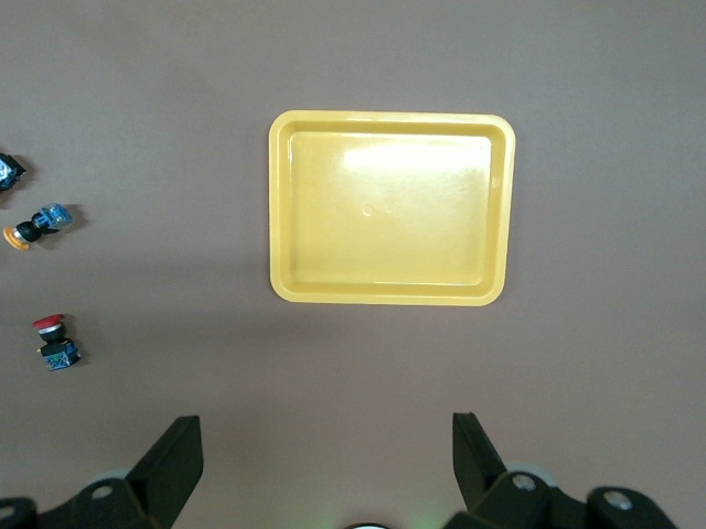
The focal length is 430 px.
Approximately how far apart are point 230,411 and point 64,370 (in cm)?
26.7

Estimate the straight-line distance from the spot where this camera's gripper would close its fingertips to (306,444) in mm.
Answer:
565

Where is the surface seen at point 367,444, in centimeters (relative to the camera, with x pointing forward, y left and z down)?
(67.6, -1.9, 28.4)

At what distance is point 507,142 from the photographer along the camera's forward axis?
1.895ft

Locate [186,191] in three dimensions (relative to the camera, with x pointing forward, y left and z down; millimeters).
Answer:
(617, 244, -109)

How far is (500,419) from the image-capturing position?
2.184ft

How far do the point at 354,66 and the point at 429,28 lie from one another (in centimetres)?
11.3

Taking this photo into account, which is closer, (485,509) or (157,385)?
(485,509)

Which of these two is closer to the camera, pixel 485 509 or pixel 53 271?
pixel 485 509

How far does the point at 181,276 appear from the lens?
637 millimetres

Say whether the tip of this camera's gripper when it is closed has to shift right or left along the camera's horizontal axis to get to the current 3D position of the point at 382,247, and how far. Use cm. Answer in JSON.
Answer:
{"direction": "right", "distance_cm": 5.0}

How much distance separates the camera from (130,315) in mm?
648

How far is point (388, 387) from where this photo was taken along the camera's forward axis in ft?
2.165

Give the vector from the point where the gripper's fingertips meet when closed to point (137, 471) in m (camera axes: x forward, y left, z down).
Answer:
(-0.048, 0.049, -0.004)

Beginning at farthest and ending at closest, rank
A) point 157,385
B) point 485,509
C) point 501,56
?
point 157,385
point 501,56
point 485,509

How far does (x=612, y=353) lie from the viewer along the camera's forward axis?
64.5 centimetres

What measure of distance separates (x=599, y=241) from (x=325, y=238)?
0.399 meters

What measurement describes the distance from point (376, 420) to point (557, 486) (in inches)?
12.40

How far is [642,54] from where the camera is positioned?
0.574 m

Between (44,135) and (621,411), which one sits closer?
(44,135)

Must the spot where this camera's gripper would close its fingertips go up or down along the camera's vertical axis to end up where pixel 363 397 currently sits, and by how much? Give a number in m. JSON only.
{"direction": "down", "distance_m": 0.144}

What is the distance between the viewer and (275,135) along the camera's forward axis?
0.574m

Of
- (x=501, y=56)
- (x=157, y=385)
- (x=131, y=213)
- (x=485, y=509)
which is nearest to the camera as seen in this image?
(x=485, y=509)

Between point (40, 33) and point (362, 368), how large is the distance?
657 millimetres

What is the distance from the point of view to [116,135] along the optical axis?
0.605 m

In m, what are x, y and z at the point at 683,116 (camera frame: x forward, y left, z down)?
(0.587, -0.455, -0.208)

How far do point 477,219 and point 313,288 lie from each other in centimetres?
25.7
